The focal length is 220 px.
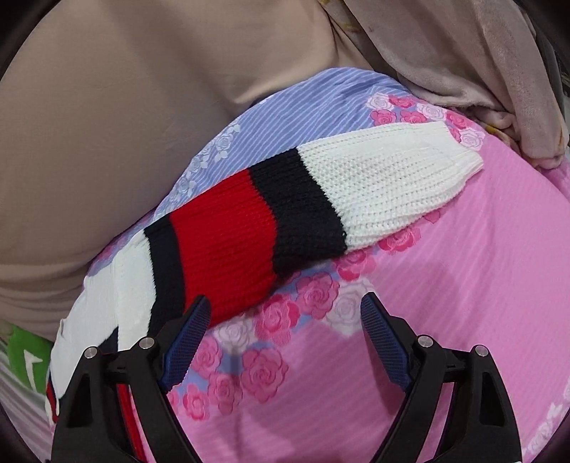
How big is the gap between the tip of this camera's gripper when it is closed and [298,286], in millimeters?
15

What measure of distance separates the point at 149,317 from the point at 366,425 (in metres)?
0.188

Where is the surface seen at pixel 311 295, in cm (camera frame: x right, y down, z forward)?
(1.6, 3.3, 13.4)

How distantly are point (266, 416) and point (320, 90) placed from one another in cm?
28.9

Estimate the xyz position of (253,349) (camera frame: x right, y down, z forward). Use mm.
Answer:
(-21, 70, 130)

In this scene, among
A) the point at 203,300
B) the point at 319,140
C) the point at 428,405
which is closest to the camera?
the point at 428,405

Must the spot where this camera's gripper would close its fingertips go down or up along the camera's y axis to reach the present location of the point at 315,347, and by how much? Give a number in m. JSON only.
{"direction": "down", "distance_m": 0.024}

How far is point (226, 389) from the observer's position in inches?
4.74

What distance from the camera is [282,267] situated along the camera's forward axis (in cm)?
14.5

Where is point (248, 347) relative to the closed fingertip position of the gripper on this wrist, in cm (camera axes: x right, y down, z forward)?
(-2.6, 3.3, 0.3)

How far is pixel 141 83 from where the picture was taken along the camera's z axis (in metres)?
0.191

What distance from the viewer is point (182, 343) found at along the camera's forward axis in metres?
0.076

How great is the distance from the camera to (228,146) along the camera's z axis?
219mm

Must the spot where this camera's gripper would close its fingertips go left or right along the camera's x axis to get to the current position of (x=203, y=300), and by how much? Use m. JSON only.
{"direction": "left", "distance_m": 0.044}

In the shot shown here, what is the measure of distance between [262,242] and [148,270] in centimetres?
13.5

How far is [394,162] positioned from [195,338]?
16.9cm

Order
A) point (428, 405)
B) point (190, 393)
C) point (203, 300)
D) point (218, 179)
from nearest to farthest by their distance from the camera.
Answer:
1. point (428, 405)
2. point (203, 300)
3. point (190, 393)
4. point (218, 179)

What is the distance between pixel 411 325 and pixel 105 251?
19.02 inches

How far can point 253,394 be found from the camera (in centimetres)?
11.2

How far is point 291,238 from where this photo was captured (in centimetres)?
14.6

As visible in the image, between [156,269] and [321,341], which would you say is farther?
[156,269]

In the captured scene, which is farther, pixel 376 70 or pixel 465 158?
pixel 376 70

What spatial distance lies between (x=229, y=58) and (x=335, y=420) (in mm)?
366

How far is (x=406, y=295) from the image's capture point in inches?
4.26

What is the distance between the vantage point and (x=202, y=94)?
24.1 cm

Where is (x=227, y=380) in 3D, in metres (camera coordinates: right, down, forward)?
(-0.039, 0.093, 0.124)

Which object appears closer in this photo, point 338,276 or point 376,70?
point 338,276
